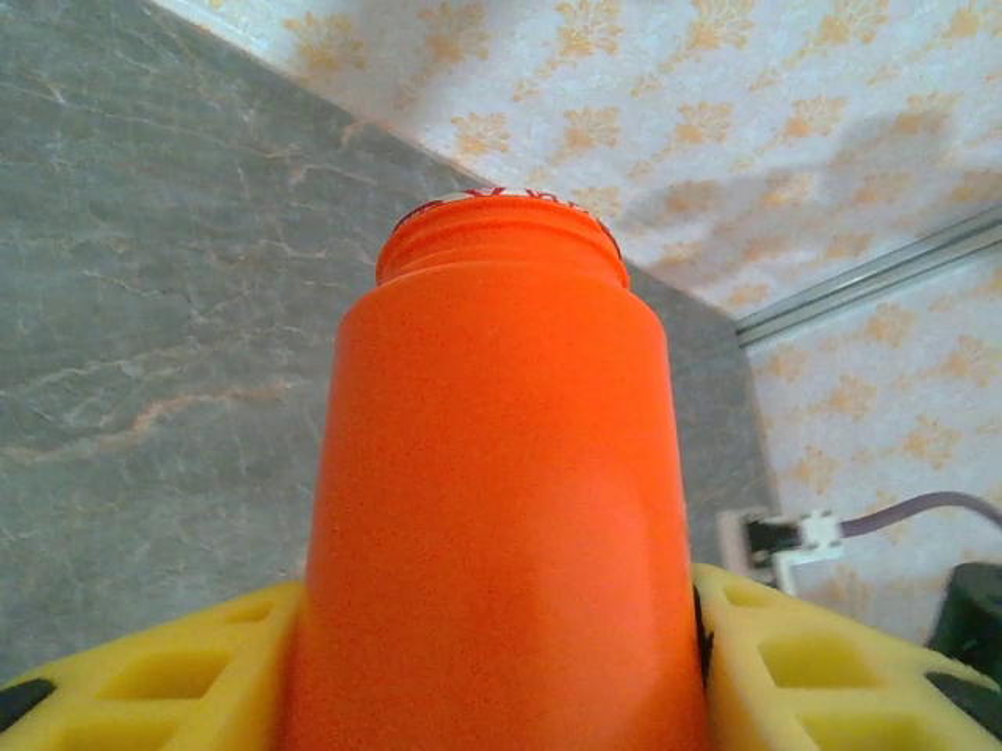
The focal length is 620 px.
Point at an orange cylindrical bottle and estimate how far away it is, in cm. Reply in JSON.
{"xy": [498, 601], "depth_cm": 6.2}
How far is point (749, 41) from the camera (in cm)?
45.4
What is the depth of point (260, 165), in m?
0.412
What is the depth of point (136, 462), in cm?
30.4
